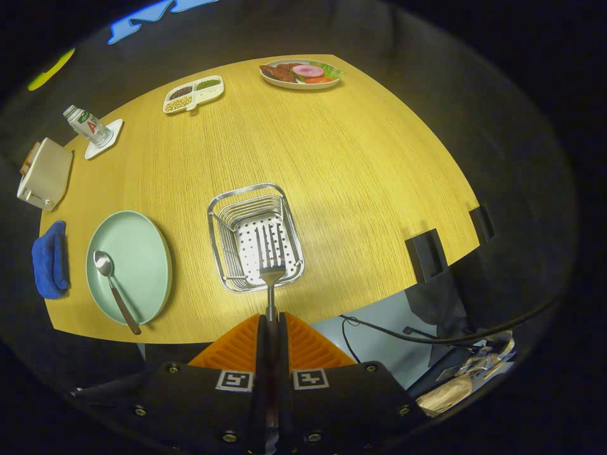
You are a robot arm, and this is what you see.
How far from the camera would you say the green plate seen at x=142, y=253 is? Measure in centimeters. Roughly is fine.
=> about 24 cm
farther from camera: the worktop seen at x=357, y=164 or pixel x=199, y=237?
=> the worktop seen at x=357, y=164
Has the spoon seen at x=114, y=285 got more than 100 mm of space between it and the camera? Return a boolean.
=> true
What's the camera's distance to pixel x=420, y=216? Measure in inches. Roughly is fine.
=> about 11 in
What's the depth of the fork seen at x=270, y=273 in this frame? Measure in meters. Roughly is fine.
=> about 0.15 m
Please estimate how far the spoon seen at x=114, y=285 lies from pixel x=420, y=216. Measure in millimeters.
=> about 519 mm
